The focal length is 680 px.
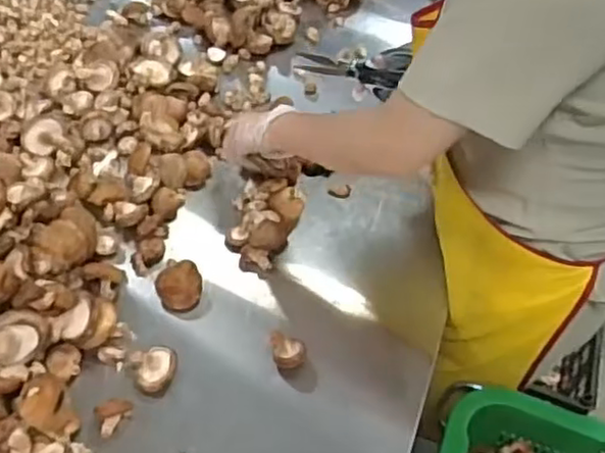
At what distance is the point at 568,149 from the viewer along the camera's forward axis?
67.9cm

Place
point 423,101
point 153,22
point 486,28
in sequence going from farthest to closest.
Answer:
point 153,22, point 423,101, point 486,28

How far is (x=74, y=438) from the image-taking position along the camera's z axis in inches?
27.71

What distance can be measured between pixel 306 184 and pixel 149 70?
30.7 centimetres

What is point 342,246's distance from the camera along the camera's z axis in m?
0.91

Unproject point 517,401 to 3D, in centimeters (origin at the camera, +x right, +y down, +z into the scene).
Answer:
(26.8, 21.8, 87.0)

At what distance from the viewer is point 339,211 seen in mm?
935

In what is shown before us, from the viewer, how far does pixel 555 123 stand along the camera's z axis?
0.68m

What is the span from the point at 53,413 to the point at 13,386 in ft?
0.18

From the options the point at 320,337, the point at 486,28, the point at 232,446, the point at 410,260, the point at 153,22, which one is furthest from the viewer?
the point at 153,22

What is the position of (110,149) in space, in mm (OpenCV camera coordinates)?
(-275, -111, 957)

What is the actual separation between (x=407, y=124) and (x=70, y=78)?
0.61 meters

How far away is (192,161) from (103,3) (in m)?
0.50

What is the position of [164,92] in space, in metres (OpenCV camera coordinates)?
(-0.214, -0.209, 1.039)

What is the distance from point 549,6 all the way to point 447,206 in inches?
12.47

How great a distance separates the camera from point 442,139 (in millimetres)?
659

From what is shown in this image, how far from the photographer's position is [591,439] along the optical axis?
87.0 centimetres

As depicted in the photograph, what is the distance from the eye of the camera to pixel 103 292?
81.1cm

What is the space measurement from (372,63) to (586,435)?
0.56m

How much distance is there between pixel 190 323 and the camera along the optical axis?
80.1cm

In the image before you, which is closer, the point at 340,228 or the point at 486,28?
the point at 486,28

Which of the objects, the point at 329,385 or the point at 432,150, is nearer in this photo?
the point at 432,150

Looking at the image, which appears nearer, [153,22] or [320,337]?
[320,337]
